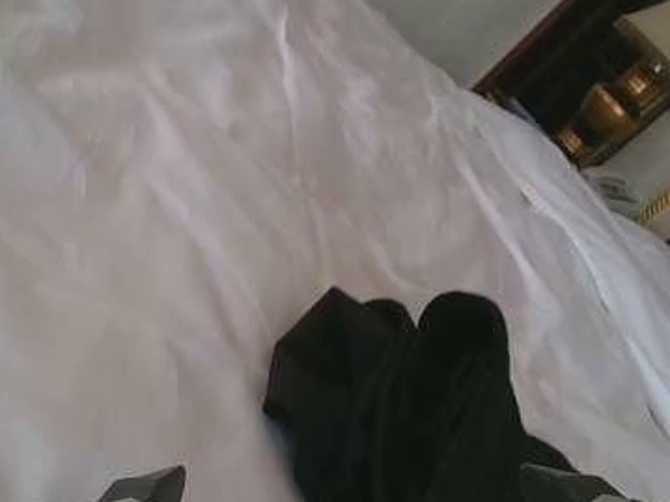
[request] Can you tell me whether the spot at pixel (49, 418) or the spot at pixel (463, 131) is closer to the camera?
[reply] spot at pixel (49, 418)
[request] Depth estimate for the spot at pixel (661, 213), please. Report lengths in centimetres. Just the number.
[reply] 251.1
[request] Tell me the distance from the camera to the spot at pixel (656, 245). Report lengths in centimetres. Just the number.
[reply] 200.4
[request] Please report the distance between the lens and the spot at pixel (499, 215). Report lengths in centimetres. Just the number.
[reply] 98.6
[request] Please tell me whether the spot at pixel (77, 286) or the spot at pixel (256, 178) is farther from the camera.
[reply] spot at pixel (256, 178)
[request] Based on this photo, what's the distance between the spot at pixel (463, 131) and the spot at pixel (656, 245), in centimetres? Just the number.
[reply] 94.0
